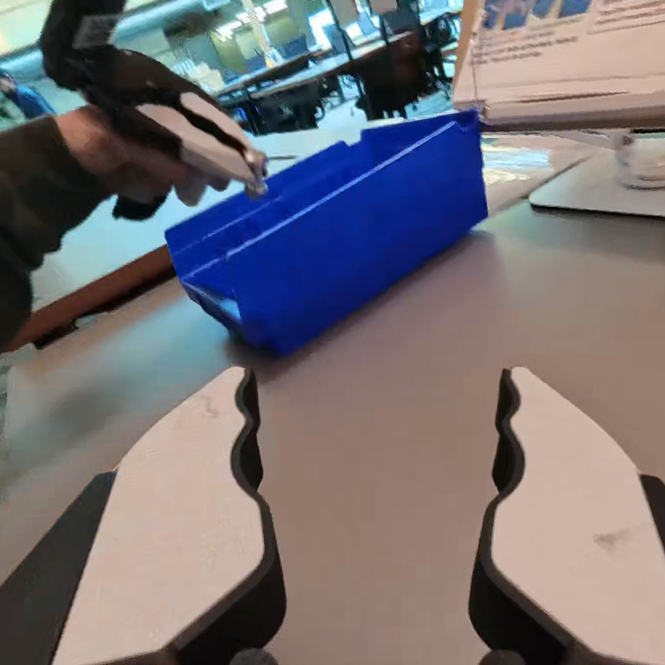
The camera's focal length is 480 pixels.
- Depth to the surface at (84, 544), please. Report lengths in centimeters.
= 7.5
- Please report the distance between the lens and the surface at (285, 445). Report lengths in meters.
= 0.331
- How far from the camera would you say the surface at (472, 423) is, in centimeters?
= 27.8
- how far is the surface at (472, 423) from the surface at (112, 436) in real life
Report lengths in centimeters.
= 31.8
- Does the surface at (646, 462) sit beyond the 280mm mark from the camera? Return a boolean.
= False
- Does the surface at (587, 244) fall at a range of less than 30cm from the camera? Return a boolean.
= False
